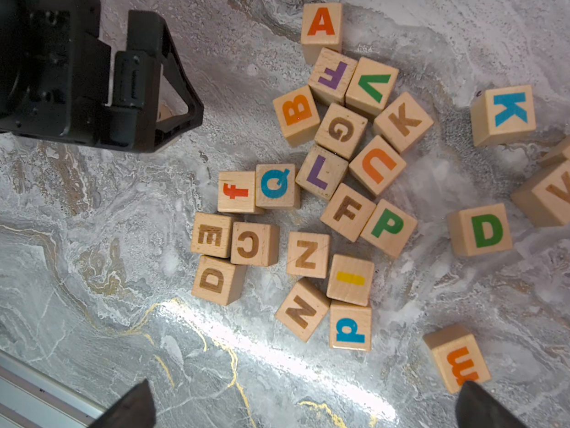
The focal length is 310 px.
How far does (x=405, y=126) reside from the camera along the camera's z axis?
0.216 metres

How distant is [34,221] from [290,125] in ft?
0.871

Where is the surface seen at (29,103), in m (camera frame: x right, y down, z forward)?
(-0.122, -0.049, 0.156)

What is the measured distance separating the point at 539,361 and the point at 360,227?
161mm

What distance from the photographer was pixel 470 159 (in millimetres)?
233

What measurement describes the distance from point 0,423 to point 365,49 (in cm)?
46.0

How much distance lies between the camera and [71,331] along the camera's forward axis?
0.292 meters

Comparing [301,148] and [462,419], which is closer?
[462,419]

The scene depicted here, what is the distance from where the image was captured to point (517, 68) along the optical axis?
231 mm

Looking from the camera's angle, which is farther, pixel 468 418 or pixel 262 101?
pixel 262 101

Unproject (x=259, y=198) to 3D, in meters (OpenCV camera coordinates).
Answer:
(-0.018, -0.010, 0.234)

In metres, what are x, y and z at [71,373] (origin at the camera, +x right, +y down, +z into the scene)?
(-0.196, 0.137, 0.289)

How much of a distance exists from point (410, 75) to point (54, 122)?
0.239 m

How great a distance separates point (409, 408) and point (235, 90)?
11.09 inches

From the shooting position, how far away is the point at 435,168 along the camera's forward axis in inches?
9.36

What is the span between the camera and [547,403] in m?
0.209

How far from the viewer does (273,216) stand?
0.858 ft

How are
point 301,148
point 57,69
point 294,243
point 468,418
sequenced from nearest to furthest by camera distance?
point 468,418
point 57,69
point 294,243
point 301,148

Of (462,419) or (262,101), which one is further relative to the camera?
(262,101)

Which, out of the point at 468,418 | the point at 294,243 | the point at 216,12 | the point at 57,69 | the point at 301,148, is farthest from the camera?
the point at 216,12

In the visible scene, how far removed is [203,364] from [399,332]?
0.540 ft

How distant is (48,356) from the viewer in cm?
29.6

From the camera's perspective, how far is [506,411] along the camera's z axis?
0.244ft
